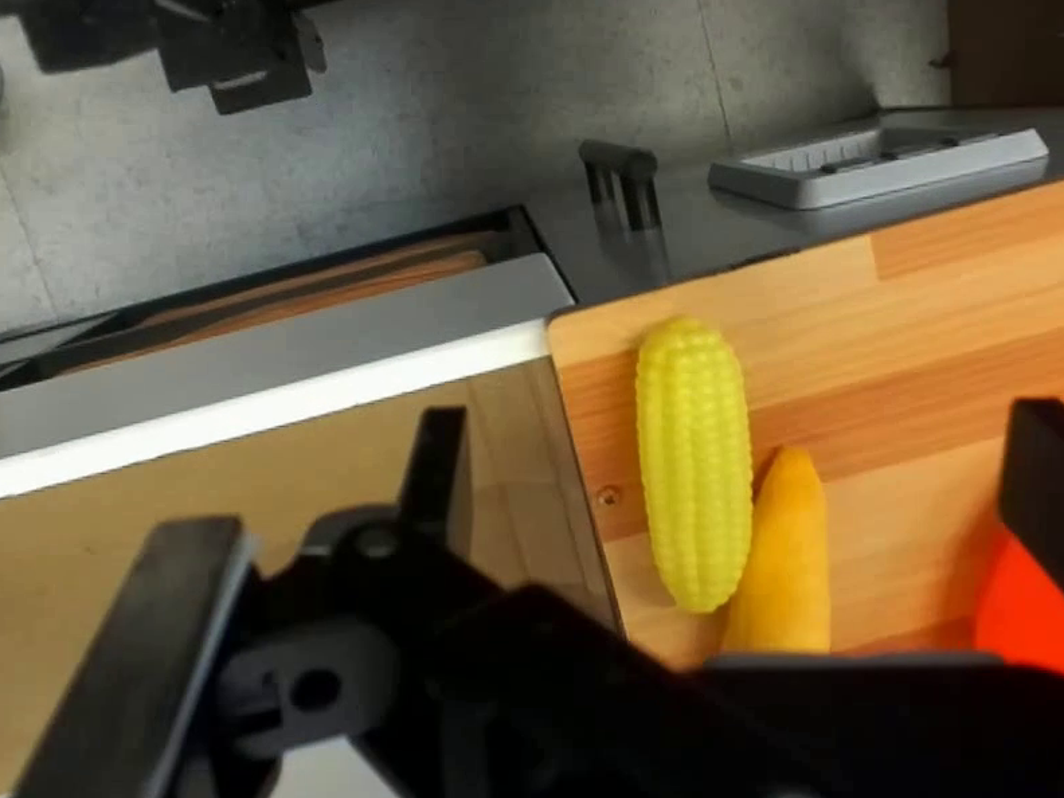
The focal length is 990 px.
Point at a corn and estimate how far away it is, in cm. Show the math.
Pixel: (696, 452)
Edge pixels: (682, 317), (709, 610)
Size in the image = √((709 − 682)² + (610 − 317)²) = 294 px
True size ≈ 9.0 cm
Distance from the camera = focal length × true size ÷ size in the image = 990 × 9.0 ÷ 294 = 30.3 cm
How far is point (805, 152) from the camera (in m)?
0.577
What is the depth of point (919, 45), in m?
0.887
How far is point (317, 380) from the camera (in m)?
0.391
